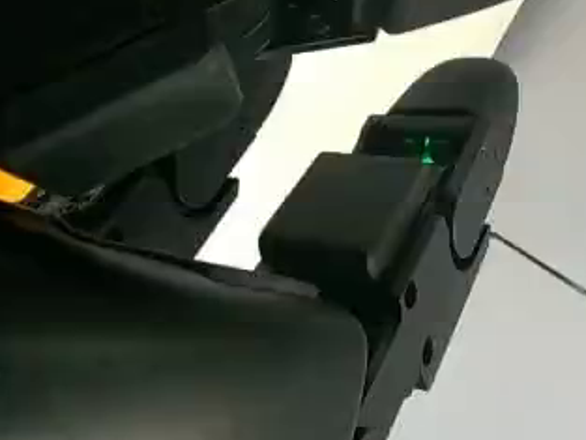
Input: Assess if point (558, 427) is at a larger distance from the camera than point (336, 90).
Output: yes
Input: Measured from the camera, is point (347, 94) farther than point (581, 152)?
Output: no
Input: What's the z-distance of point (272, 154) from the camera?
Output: ~41.3 cm
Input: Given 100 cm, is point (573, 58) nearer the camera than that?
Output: yes
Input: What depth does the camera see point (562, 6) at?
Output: ~62.2 cm
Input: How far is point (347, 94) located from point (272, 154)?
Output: ~6.5 cm
